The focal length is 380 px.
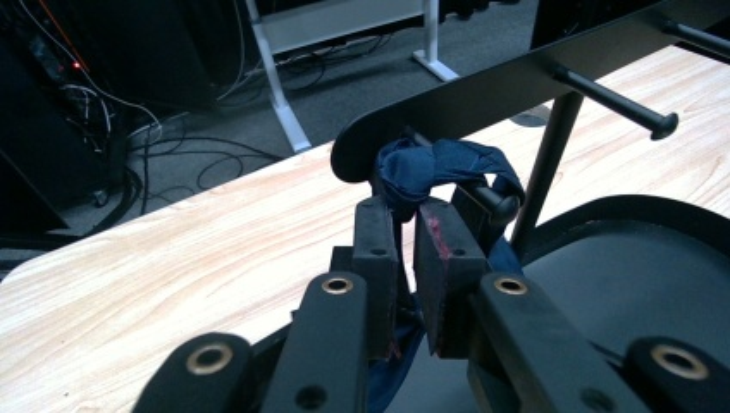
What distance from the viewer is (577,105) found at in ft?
0.538

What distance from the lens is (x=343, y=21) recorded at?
1.504 m

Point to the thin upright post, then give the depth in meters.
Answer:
(543,169), 0.194 meters

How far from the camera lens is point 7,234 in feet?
3.306

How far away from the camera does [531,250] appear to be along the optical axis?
0.952 feet

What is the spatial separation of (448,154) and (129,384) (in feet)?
0.938

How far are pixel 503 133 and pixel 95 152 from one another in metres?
1.407

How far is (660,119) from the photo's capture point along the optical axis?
0.108m

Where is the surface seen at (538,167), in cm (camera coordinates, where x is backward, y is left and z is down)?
(-19.5, -9.0, -2.1)

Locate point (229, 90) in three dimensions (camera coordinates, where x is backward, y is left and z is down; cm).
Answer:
(-171.9, 62.5, -53.9)

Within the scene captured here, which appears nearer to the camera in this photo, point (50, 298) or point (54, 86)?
point (50, 298)

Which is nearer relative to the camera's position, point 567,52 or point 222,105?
point 567,52

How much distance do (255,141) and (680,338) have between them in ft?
4.750

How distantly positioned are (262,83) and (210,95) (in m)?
0.453

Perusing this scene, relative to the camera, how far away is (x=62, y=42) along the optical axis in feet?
4.525

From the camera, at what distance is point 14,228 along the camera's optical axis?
1033 millimetres

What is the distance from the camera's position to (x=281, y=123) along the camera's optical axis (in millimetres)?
1535

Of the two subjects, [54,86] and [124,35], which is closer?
[54,86]
